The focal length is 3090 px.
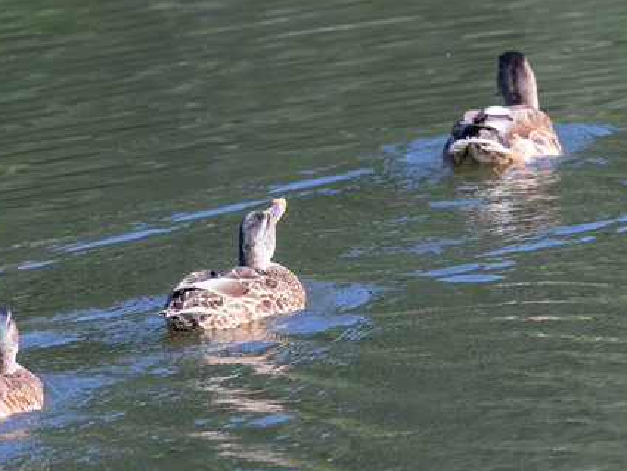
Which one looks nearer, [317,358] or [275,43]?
[317,358]

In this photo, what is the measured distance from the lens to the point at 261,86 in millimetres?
35311

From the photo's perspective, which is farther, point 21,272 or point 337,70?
point 337,70

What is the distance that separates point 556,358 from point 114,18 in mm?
28384

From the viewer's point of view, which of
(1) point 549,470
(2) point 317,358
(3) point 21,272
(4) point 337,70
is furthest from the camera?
(4) point 337,70

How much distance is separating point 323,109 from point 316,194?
6495 mm

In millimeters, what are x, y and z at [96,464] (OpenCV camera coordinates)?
(-1092, 1151, 15560)

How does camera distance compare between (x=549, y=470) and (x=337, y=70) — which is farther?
(x=337, y=70)

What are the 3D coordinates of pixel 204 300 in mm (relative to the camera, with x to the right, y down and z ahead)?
(-694, 413, 19655)

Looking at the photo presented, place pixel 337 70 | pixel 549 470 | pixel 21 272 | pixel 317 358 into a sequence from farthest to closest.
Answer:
pixel 337 70
pixel 21 272
pixel 317 358
pixel 549 470

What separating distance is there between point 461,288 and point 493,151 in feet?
23.0

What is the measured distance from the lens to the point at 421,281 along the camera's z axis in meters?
20.5

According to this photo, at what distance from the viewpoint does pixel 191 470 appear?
15.1m

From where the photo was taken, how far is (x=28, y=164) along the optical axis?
1220 inches

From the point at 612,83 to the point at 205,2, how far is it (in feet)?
47.6

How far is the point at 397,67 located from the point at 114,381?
59.2 feet

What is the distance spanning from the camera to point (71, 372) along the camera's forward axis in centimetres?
1881

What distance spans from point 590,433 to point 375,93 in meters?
18.9

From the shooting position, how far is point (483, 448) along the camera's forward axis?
1497cm

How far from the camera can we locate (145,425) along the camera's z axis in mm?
16498

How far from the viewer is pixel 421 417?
15.9 meters

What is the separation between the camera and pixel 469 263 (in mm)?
20940

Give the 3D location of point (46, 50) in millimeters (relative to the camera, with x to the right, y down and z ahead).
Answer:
(-3640, -2514, 42117)
